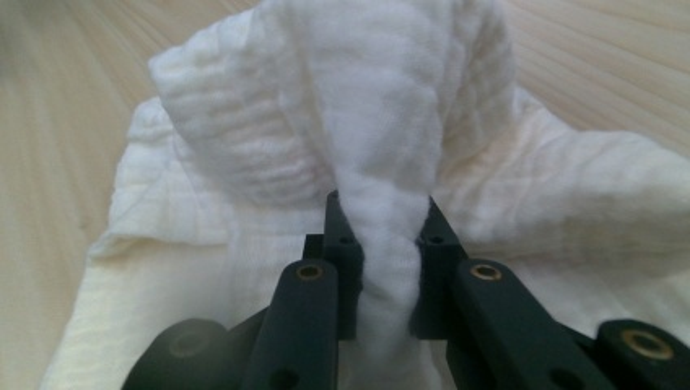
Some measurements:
- depth at the surface at (x=415, y=332) (mm): 78
- camera depth of the surface at (x=331, y=340) (mm): 53
- spatial distance the surface at (x=399, y=270) to the cloth at pixel (x=366, y=122) (mm): 36
- depth at the cloth at pixel (x=366, y=122) (mm): 86
- farther object (the surface at (x=446, y=161) | the surface at (x=399, y=270)): surface at (x=446, y=161)
- depth reading for the surface at (x=466, y=306) (mm): 64
- the surface at (x=306, y=101) depth estimate (mm): 97
- the surface at (x=461, y=216) distance from lens (mm): 95
